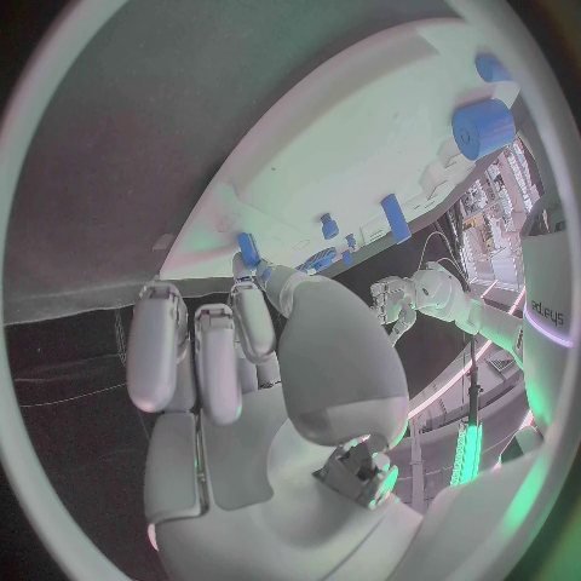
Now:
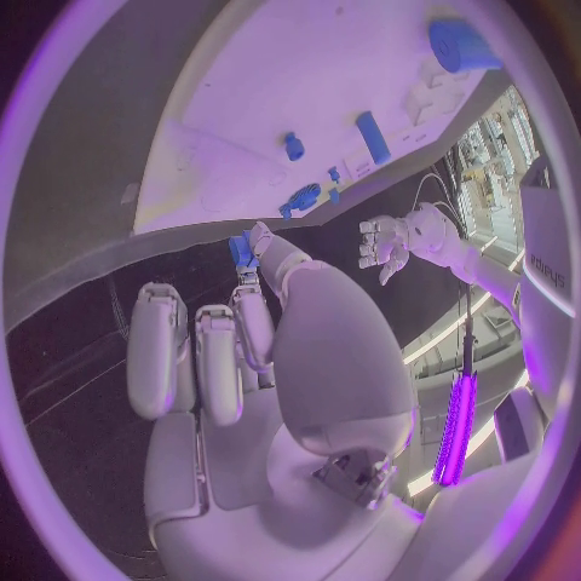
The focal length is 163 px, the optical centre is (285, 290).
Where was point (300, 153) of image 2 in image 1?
[335, 233]
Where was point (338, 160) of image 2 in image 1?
[356, 229]
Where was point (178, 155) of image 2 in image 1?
[220, 218]
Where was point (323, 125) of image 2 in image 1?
[353, 206]
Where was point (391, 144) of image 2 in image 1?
[404, 213]
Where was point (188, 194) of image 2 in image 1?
[219, 252]
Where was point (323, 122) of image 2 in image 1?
[354, 204]
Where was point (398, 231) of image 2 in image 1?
[406, 291]
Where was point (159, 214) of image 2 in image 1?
[188, 265]
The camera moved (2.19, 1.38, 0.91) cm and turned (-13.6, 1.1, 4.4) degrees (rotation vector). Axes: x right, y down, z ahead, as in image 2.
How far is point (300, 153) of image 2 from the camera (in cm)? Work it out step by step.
Match in image 1: (335, 233)
Lens distortion: too large to triangulate
Depth by eye ≈ 10.5 cm
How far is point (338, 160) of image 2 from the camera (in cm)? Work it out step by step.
Match in image 1: (356, 229)
Lens distortion: too large to triangulate
Depth by eye ≈ 19.1 cm
